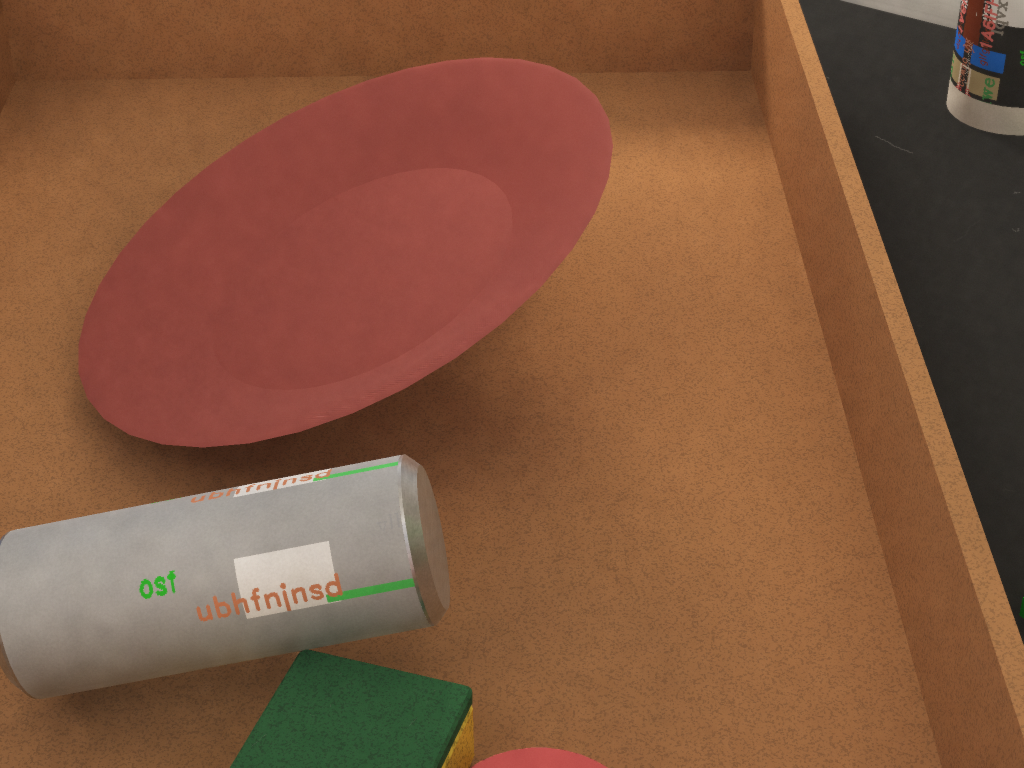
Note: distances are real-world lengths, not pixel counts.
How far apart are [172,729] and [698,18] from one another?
0.509 m

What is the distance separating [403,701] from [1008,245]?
0.402 m

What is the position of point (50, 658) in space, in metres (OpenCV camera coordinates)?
(-0.137, 0.082, 0.537)

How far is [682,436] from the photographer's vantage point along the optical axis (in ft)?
2.248

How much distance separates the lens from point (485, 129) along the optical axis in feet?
2.450

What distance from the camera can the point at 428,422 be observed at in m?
0.694

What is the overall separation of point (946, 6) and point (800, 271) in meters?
0.455

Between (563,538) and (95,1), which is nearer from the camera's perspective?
(563,538)

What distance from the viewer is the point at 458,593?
0.614 m

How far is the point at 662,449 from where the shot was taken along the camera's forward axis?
679 millimetres

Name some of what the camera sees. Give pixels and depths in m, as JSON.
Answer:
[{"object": "can", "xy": [222, 578], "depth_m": 0.530}]

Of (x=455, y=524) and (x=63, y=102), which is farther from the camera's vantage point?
(x=63, y=102)

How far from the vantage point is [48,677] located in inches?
21.32

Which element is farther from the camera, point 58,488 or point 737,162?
point 737,162

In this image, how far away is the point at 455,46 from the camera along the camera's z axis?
0.933 meters

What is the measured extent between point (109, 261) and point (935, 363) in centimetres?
35.7

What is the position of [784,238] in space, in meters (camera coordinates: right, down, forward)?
(0.121, -0.065, 0.804)

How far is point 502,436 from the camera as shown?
2.252 feet
